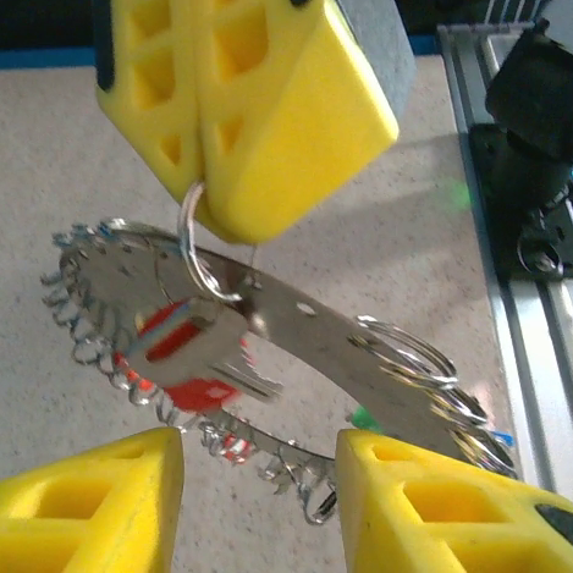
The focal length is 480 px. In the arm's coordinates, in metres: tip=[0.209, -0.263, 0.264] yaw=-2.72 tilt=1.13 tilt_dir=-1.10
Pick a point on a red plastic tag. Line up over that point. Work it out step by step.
Red plastic tag: at (200, 395)
Where the gripper would land: below the image
Error right in the image ~ -0.016 m
Error up in the image ~ 0.019 m
Image right, in the arm's axes = (cos(yaw), sin(yaw)) = (cos(-2.72), sin(-2.72)) = (-0.912, -0.409)
Image up, in the arm's axes = (-sin(yaw), cos(yaw)) = (0.409, -0.912)
Move = error right * image right + error up * image up = -0.016 * (-0.912, -0.409) + 0.019 * (0.409, -0.912) = (0.022, -0.011) m
Target = tip + move = (0.209, -0.263) + (0.022, -0.011) = (0.231, -0.274) m
Distance to move = sqrt(0.022**2 + (-0.011)**2) = 0.025 m
Lined up before the move (within 0.02 m)? 0.025 >= 0.02, so no
